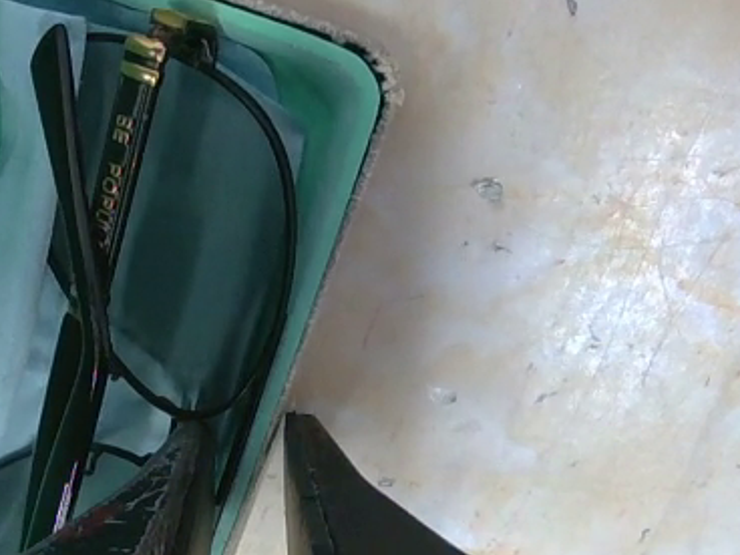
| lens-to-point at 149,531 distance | 84 millimetres |
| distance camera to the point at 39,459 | 122 millimetres |
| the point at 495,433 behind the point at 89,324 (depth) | 35 millimetres |
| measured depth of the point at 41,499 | 124 millimetres |
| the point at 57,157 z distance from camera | 108 millimetres |
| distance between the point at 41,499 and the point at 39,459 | 8 millimetres |
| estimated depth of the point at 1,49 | 124 millimetres |
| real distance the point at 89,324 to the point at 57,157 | 24 millimetres |
